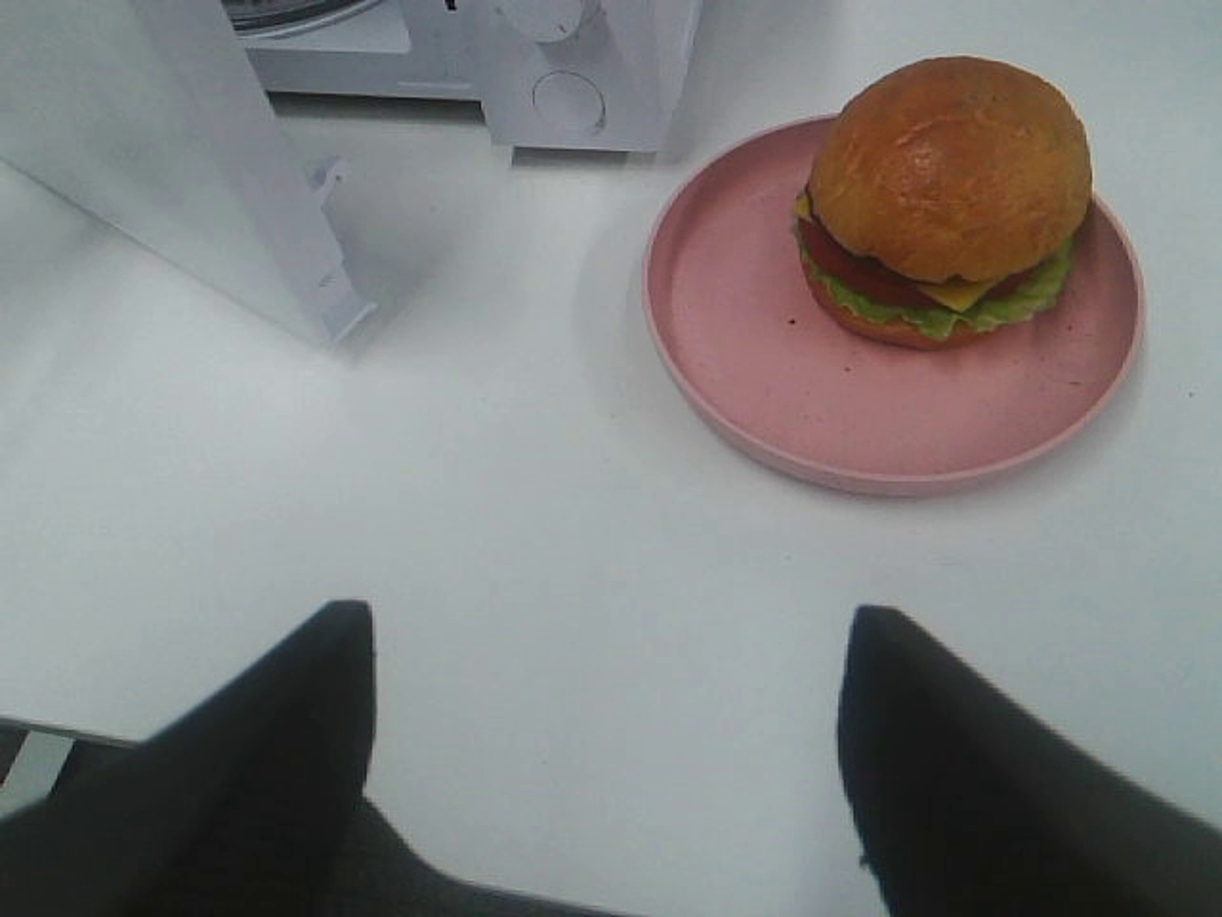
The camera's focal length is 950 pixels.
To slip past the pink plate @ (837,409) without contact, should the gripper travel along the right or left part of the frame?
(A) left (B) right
A
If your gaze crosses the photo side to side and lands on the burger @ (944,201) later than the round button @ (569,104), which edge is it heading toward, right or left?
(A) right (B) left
A
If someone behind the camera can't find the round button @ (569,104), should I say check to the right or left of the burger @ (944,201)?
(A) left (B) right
A
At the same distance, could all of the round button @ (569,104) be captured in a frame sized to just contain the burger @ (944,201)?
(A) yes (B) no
A
